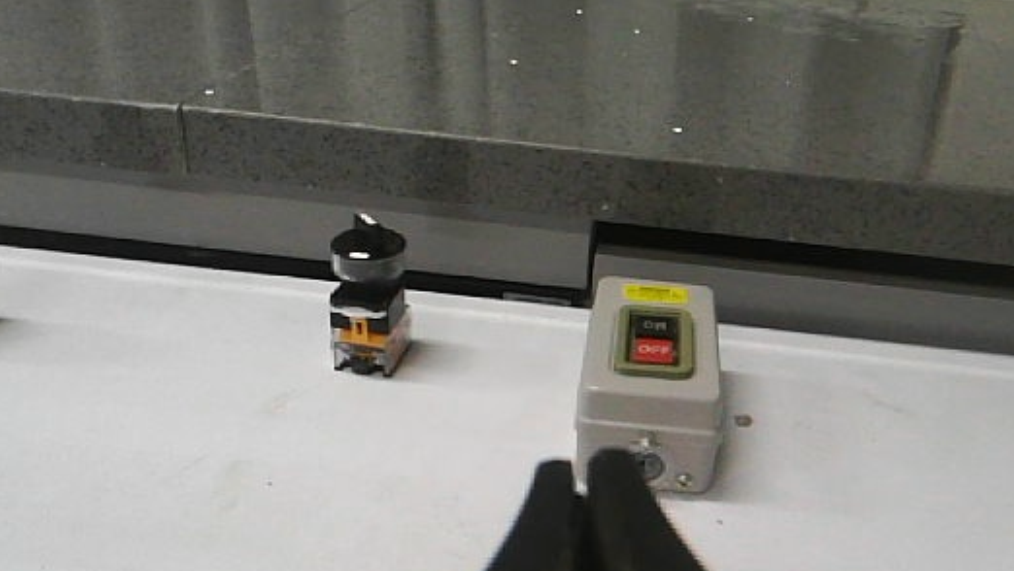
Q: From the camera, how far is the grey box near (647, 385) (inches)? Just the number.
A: 15.0
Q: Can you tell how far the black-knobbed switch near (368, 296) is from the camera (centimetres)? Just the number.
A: 44.3
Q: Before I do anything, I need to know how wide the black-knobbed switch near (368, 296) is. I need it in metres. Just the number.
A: 0.034
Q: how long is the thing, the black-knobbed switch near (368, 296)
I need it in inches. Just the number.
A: 3.0
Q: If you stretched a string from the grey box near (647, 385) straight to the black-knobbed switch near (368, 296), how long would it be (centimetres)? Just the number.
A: 14.3
